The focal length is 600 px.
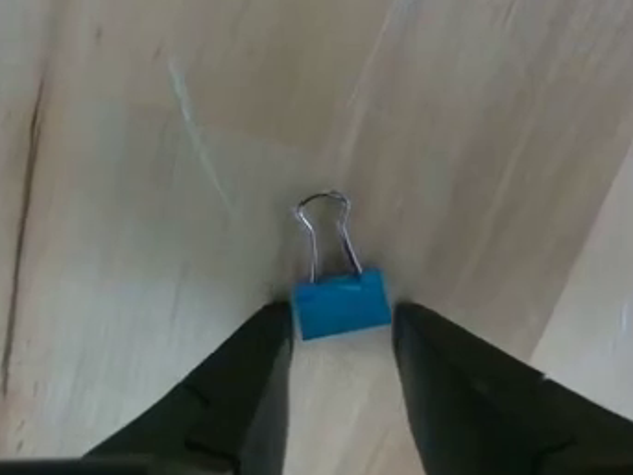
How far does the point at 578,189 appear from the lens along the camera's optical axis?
10.1cm

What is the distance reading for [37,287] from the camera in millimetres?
104

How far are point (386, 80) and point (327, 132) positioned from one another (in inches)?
0.47

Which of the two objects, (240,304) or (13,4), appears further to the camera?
(240,304)

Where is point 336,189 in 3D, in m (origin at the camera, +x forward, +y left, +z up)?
(0.099, -0.003, 0.008)

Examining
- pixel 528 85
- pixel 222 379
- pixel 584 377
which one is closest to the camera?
pixel 222 379

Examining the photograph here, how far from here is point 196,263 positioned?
0.103 meters

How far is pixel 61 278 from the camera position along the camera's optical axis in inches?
4.07

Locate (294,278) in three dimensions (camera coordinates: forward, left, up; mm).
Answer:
(105, 4, -7)

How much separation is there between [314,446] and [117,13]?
0.086 m

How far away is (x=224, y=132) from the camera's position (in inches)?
3.71

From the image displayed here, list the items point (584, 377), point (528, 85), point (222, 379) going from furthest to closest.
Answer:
point (584, 377) → point (528, 85) → point (222, 379)

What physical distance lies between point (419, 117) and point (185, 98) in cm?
3.7

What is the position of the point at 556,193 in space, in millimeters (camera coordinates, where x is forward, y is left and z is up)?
(101, -40, 7)

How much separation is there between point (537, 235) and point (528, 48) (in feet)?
0.103

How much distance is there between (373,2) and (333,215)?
0.034 meters

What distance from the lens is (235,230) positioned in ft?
0.331

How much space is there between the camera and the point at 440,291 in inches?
4.22

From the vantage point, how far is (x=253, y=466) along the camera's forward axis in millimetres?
61

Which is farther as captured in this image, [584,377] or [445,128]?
[584,377]

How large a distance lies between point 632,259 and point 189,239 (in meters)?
0.077

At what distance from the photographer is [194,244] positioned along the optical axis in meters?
0.102
